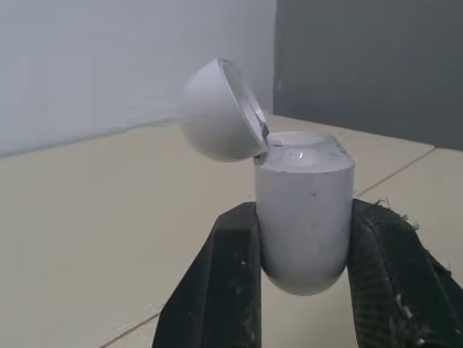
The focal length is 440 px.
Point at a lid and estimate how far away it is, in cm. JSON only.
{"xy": [223, 108], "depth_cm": 8.5}
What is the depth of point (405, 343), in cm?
6.1
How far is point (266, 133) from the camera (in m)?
0.091
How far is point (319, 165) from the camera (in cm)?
8.2
